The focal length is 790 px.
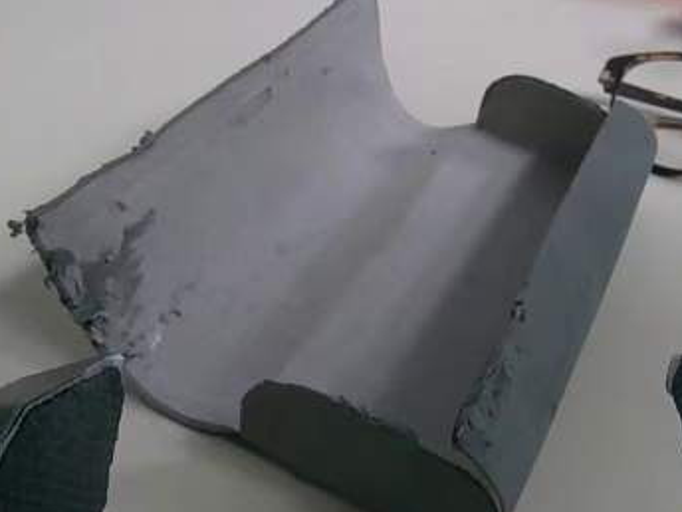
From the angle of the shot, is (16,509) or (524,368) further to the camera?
(524,368)

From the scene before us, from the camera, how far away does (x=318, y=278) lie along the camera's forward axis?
213 millimetres

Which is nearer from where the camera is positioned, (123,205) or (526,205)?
(123,205)

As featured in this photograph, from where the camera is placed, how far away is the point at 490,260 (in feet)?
0.74

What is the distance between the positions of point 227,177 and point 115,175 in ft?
0.13

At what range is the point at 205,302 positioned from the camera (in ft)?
0.65

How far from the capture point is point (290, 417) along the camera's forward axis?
15.8cm

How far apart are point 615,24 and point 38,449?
35.3 centimetres

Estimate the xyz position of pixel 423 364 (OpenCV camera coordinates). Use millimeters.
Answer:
(20, 27, 190)

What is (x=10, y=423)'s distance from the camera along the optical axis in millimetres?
71

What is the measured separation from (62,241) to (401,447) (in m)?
0.09

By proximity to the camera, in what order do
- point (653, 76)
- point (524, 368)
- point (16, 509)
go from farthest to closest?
point (653, 76), point (524, 368), point (16, 509)

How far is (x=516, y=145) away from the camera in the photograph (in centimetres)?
26.9

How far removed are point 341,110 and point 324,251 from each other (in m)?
0.06

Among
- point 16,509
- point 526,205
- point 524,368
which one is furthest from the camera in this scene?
point 526,205

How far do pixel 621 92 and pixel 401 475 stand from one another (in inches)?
8.62

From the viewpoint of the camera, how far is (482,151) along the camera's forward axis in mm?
273

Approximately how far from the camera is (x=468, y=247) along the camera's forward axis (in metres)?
0.23

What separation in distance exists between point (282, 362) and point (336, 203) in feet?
0.23

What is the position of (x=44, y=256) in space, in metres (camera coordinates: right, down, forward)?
(-0.065, 0.000, 0.170)

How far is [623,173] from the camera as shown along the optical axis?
0.733 feet

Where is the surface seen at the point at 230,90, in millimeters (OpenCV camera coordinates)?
(-30, -44, 213)

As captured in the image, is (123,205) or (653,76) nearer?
(123,205)
